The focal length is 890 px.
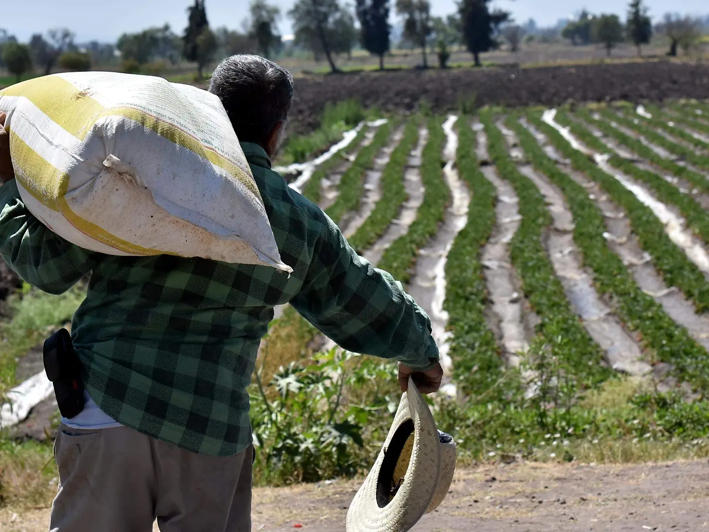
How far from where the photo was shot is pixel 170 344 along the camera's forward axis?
1.99m

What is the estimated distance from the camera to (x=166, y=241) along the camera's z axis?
73.2 inches

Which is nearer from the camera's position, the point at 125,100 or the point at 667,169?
the point at 125,100

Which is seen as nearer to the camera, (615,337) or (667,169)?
(615,337)

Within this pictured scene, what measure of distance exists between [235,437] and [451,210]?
43.1ft

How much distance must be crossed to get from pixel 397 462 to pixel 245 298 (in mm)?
758

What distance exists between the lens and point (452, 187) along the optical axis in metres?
17.3

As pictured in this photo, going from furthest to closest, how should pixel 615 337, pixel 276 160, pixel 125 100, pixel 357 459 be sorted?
1. pixel 276 160
2. pixel 615 337
3. pixel 357 459
4. pixel 125 100

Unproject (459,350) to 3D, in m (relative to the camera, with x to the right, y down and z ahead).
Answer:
(0.92, 0.74, 7.77)

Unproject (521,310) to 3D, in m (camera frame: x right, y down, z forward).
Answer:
(1.79, 0.47, 9.56)

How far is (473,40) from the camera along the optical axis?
2893 inches

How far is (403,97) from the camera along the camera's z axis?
122 feet

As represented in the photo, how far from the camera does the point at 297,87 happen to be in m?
43.1

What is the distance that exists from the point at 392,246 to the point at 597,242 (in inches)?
106

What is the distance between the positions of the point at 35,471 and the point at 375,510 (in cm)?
291

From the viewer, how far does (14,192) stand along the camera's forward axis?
2.15 metres

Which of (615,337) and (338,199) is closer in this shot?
(615,337)

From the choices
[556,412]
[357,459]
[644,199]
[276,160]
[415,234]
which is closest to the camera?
[357,459]

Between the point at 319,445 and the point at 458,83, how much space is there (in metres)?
39.4

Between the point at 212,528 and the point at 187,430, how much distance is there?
246 mm

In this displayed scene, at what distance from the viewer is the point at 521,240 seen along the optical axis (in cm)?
1204

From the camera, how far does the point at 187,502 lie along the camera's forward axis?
2.03 meters

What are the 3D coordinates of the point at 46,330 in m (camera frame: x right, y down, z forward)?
(-2.95, 0.61, 8.41)
